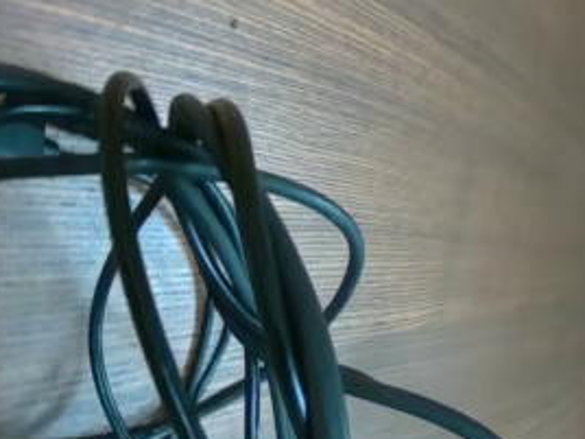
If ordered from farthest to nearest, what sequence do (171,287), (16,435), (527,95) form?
(527,95) > (171,287) > (16,435)

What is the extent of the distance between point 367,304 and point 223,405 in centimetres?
10.7

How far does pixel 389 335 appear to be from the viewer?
1.203 ft

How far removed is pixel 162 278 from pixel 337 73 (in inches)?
4.57

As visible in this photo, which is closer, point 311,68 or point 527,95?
point 311,68

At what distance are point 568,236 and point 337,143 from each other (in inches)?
15.43

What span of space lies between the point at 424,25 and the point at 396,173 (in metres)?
0.07

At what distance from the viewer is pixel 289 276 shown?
89mm

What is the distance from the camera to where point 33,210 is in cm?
19.2

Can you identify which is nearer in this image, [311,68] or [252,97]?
[252,97]

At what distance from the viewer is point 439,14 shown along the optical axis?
0.36 metres

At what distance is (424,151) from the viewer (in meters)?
0.37

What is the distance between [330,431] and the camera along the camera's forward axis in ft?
0.26

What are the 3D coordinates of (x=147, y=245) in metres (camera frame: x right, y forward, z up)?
(-0.045, 0.225, -0.009)

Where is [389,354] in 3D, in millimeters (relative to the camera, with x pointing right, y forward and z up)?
(52, 370, -72)

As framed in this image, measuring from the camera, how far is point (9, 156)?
161mm

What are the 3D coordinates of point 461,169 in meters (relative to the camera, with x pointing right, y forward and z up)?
(0.099, 0.409, 0.029)

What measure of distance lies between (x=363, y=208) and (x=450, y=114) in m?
0.09

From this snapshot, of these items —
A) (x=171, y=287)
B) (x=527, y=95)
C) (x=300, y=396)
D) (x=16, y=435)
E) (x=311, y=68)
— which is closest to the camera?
(x=300, y=396)

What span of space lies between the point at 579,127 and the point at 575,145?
0.054 feet

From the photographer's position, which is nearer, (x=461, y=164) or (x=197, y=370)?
(x=197, y=370)

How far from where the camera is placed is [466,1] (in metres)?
0.38

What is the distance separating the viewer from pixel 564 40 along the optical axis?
0.52m
